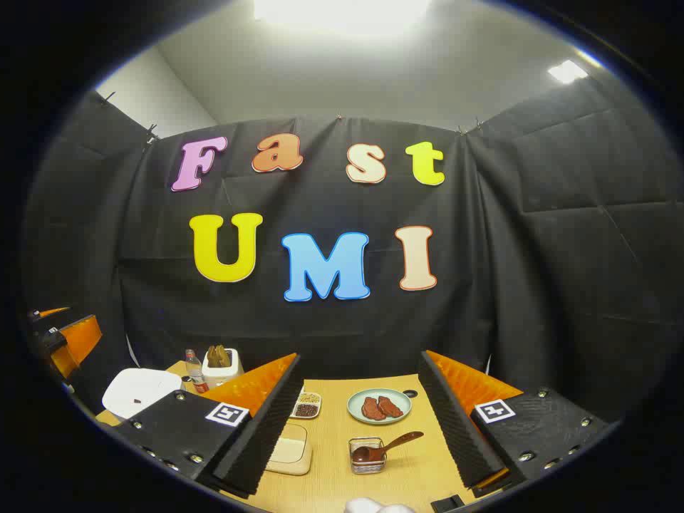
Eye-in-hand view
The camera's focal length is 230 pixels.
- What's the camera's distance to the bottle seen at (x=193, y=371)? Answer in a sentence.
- Seen from the camera, the bottle seen at (x=193, y=371) lies at a depth of 51.3 centimeters.
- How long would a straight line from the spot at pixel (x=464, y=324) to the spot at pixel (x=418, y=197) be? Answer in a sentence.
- A straight line from the spot at pixel (x=464, y=324) to the spot at pixel (x=418, y=197) would be 66.8 centimeters long.
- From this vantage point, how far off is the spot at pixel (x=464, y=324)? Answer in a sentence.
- The image puts the spot at pixel (x=464, y=324) at a depth of 84.1 centimeters.
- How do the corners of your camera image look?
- Dark, with heavy round vignetting.
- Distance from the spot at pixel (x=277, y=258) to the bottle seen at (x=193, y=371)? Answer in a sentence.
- The real-world distance between the bottle seen at (x=193, y=371) and the spot at pixel (x=277, y=258) is approximately 57.4 centimeters.
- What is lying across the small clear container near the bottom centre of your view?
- A brown ladle or spoon.
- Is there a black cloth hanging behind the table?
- Yes, there is.
